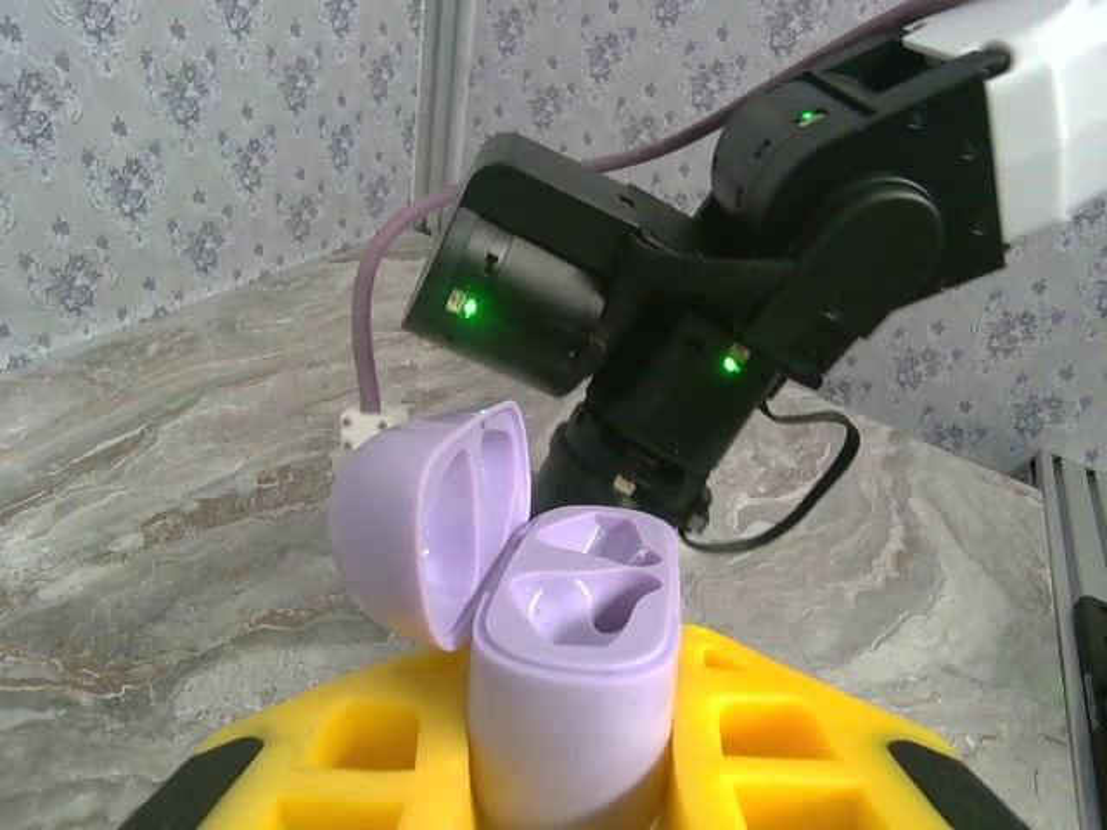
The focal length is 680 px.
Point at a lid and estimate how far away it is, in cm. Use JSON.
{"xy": [433, 497], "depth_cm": 6.9}
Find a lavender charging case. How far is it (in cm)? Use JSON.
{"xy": [563, 597], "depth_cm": 7.2}
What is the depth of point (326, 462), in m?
0.465
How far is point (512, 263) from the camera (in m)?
0.202
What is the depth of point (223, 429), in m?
0.473
